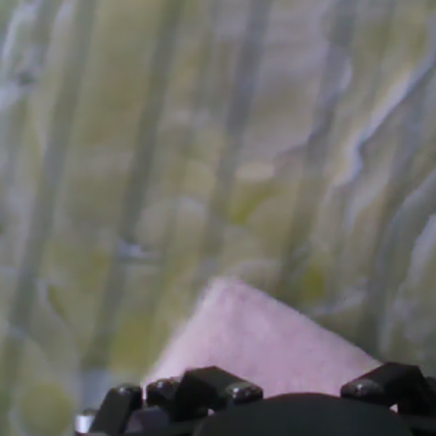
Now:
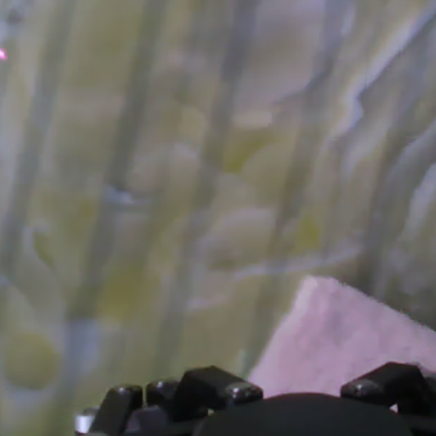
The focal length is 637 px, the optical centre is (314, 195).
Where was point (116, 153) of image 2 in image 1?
[126, 207]
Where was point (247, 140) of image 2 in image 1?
[251, 193]
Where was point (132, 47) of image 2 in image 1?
[141, 105]
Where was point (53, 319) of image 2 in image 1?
[65, 369]
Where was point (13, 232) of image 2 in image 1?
[28, 285]
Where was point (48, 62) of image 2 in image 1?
[61, 122]
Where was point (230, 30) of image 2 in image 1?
[234, 87]
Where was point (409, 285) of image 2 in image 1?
[412, 332]
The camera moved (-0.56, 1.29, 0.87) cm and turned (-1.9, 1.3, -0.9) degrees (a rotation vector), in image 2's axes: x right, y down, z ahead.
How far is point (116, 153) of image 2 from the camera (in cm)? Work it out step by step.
Match in image 1: (126, 207)
Lens distortion: small
Without the rotation = (126, 207) rotated by (1.9, -1.3, 0.9) degrees = (110, 183)
Shift in y = 183 − 153 = 30 px
Pixels from centre = 183 − 195 = -12 px
Depth = (focal length × move down − pixels from centre × move ahead) ÷ shift = (637 × 1.29 − (-12) × 0.87) ÷ 30 = (821.73 − (-10.44)) ÷ 30 = 832.17 ÷ 30 = 27.7 cm
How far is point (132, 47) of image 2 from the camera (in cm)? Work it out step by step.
Match in image 1: (141, 105)
Lens distortion: small
Without the rotation = (141, 105) rotated by (1.9, -1.3, 0.9) degrees = (126, 80)
Shift in y = 80 − 47 = 33 px
Pixels from centre = 80 − 195 = -115 px
Depth = (focal length × move down − pixels from centre × move ahead) ÷ shift = (637 × 1.29 − (-115) × 0.87) ÷ 33 = (821.73 − (-100.05)) ÷ 33 = 921.78 ÷ 33 = 27.9 cm
